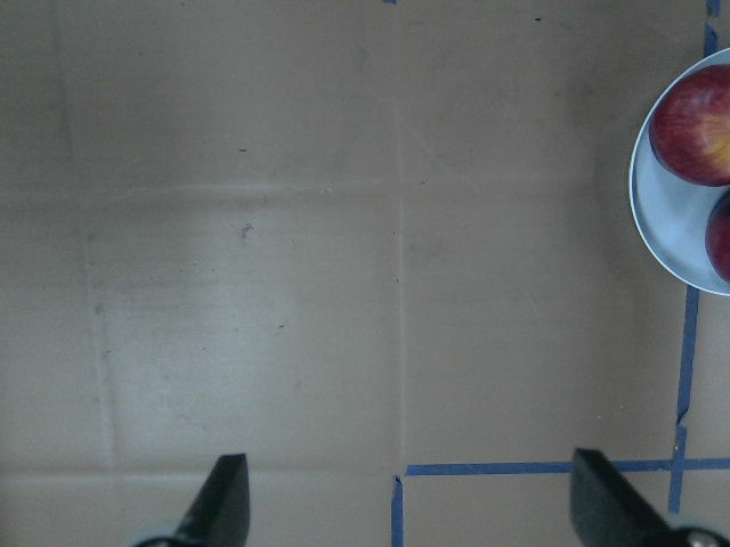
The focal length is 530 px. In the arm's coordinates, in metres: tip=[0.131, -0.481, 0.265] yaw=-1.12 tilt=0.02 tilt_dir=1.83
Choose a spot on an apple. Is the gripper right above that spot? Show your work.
Apple: at (690, 120)
Where the gripper would land: (389, 309)
Offset right in the image ≈ 0.192 m
Offset up in the image ≈ 0.133 m
Image right, in the arm's axes = (cos(yaw), sin(yaw)) = (cos(-1.12), sin(-1.12)) = (0.436, -0.900)
Image up, in the arm's axes = (-sin(yaw), cos(yaw)) = (0.900, 0.436)
Move = offset right × image right + offset up × image up = 0.192 × (0.436, -0.900) + 0.133 × (0.900, 0.436) = (0.203, -0.115) m
Target = tip + move = (0.131, -0.481) + (0.203, -0.115) = (0.334, -0.596) m
Length of the move = √(0.203² + (-0.115)²) = 0.233 m
Lined up (within 0.02 m)? 0.233 ≥ 0.02, so no
